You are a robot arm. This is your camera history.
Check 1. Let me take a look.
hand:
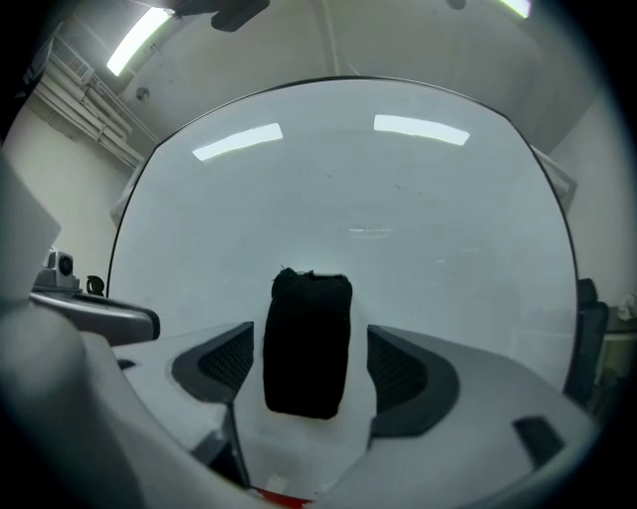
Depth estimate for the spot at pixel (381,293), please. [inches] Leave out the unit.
4.9
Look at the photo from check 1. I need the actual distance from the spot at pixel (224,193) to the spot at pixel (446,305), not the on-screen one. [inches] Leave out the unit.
11.5
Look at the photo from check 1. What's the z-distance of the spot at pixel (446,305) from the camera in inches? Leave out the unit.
4.4
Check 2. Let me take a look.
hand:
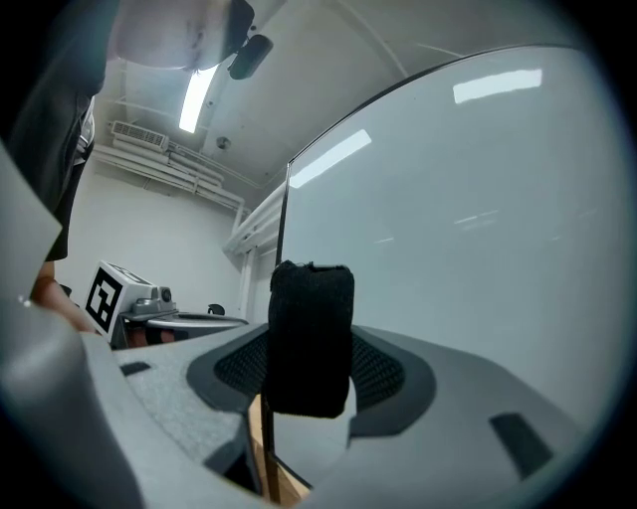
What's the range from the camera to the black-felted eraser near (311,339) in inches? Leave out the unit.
3.5
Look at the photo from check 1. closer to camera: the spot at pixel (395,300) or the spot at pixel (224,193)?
spot at pixel (395,300)
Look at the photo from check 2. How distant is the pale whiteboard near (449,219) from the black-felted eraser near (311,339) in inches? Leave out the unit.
7.9
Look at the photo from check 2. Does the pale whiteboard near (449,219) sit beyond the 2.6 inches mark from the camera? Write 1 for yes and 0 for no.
1
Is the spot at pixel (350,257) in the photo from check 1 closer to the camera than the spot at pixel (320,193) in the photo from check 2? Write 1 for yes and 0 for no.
1
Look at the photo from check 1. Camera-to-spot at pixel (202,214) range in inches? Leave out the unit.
7.0
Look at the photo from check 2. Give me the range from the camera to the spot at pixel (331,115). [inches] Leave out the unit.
57.9
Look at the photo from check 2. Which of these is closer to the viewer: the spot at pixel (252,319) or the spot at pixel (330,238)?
spot at pixel (330,238)
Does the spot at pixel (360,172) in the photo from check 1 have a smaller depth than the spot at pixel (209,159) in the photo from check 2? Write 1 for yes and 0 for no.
1
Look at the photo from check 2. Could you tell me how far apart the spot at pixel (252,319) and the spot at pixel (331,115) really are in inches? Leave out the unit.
120.2
